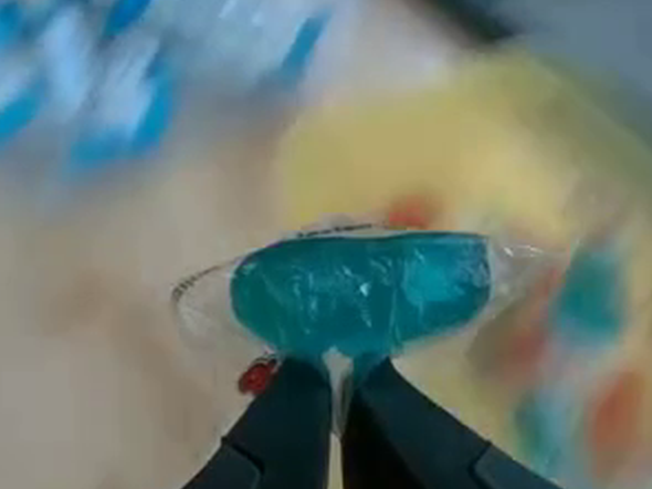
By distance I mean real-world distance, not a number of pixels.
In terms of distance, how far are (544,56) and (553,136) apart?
33 mm

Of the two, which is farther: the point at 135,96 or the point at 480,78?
the point at 135,96

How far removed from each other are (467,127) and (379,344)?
212 millimetres

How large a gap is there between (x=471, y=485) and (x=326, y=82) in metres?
0.305

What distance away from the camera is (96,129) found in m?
0.292

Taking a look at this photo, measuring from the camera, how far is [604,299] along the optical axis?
25.2 centimetres

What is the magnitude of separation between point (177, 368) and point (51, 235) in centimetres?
7.9

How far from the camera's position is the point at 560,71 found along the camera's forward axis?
29.0 cm

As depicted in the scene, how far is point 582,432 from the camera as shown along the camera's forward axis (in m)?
0.232

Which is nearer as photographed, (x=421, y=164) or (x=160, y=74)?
(x=421, y=164)

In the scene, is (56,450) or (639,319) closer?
(56,450)

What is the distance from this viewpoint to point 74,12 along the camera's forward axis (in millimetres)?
323

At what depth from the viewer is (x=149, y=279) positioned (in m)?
0.275

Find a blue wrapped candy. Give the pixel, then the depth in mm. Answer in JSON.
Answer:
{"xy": [363, 293], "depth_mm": 103}

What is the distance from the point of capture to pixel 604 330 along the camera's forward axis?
0.251m

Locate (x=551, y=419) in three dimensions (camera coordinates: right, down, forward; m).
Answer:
(0.073, 0.057, 0.235)

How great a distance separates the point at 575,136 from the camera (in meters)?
0.294

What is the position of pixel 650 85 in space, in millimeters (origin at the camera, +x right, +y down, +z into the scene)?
(804, -393, 1851)
